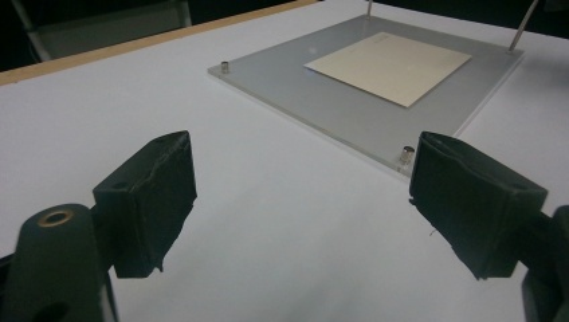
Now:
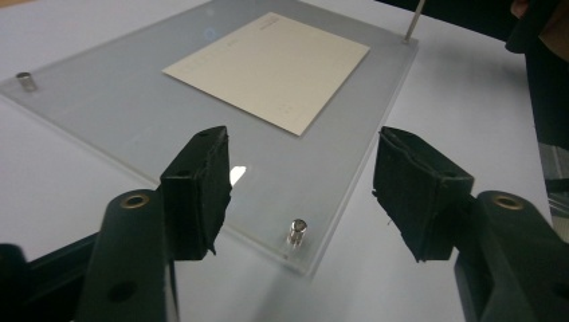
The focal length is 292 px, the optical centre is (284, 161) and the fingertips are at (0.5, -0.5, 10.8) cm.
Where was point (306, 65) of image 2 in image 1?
[412, 65]
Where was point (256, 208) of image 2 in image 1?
[376, 142]
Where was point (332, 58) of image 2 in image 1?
[434, 62]
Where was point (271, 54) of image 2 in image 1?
[383, 58]
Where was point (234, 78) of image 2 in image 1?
[354, 71]
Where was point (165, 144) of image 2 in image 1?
[309, 104]
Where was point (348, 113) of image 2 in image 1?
[448, 98]
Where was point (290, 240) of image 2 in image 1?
[401, 162]
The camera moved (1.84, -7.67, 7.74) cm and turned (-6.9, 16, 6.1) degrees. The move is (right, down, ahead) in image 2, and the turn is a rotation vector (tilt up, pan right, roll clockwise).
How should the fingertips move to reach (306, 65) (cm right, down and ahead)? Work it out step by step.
In image 1: (412, 65)
Lens distortion: small
With the camera's turn undone = (412, 65) rotated by (6.9, -16, -6.1) degrees = (315, 24)
Shift in y = 24 - 65 = -41 px
Pixels from centre = 24 - 161 = -137 px
Depth = (focal length * move down - pixels from centre * move ahead) / shift = (292 * (-7.67) - (-137) * 7.74) / (-41) = (-2239.64 - (-1060.38)) / (-41) = -1179.26 / (-41) = 28.8 cm
Right of the camera = (x - centre x) * depth / focal length = (306 - 284) * 28.8 / 292 = 2.2 cm
Down from the camera = (y - centre y) * depth / focal length = (65 - 161) * 28.8 / 292 = -9.5 cm
Offset = (right, down, depth) - fingertips = (2.2, -9.5, 28.8) - (0.5, -0.5, 10.8) = (1.7, -9.0, 18.0) cm
Would the fingertips close on that exact spot? no
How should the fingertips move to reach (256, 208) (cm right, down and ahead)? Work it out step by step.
In image 1: (376, 142)
Lens distortion: small
With the camera's turn undone = (376, 142) rotated by (6.9, -16, -6.1) degrees = (288, 103)
Shift in y = 103 - 208 = -105 px
Pixels from centre = 103 - 161 = -58 px
Depth = (focal length * move down - pixels from centre * move ahead) / shift = (292 * (-7.67) - (-58) * 7.74) / (-105) = (-2239.64 - (-448.92)) / (-105) = -1790.72 / (-105) = 17.1 cm
Right of the camera = (x - centre x) * depth / focal length = (256 - 284) * 17.1 / 292 = -1.6 cm
Down from the camera = (y - centre y) * depth / focal length = (208 - 161) * 17.1 / 292 = 2.8 cm
Offset = (right, down, depth) - fingertips = (-1.6, 2.8, 17.1) - (0.5, -0.5, 10.8) = (-2.1, 3.3, 6.3) cm
Would the fingertips close on that exact spot? no
